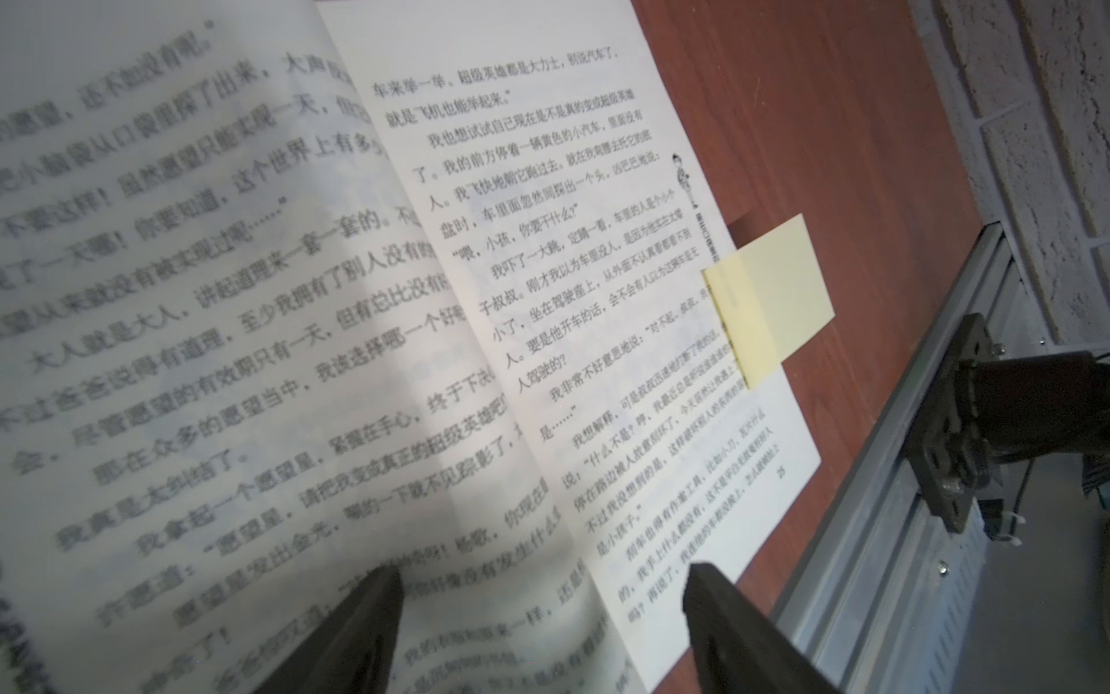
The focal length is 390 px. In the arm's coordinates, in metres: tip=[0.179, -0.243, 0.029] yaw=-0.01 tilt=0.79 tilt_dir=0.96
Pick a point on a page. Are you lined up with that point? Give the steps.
Page: pixel (260, 432)
Spot straight below the gripper: (509, 545)
Offset right in the picture ≈ -0.063 m
Offset up in the picture ≈ 0.032 m
Picture right, in the arm's axes = (cos(yaw), sin(yaw)) = (cos(-0.01), sin(-0.01)) = (1.000, -0.010)
Picture up, in the arm's axes = (-sin(yaw), cos(yaw)) = (0.010, 1.000)
Move = offset right × picture right + offset up × picture up = -0.063 × (1.000, -0.010) + 0.032 × (0.010, 1.000) = (-0.063, 0.033) m
New position = tip + move = (0.179, -0.243) + (-0.063, 0.033) = (0.116, -0.210) m
Length of the move = √((-0.063)² + 0.033²) = 0.071 m
Lined up (within 0.02 m)? 0.071 ≥ 0.02, so no
